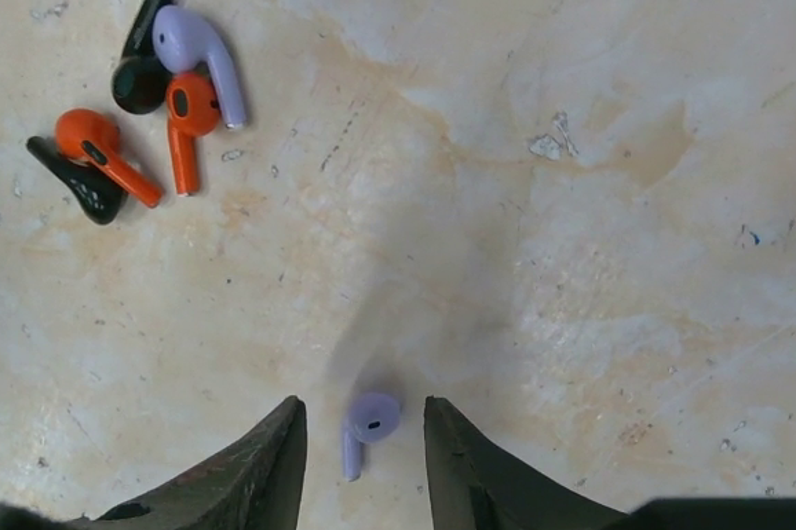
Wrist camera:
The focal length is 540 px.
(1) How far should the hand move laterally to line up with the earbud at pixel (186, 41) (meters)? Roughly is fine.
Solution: 0.04 m left
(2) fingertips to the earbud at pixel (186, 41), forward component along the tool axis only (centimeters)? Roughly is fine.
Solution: 6 cm
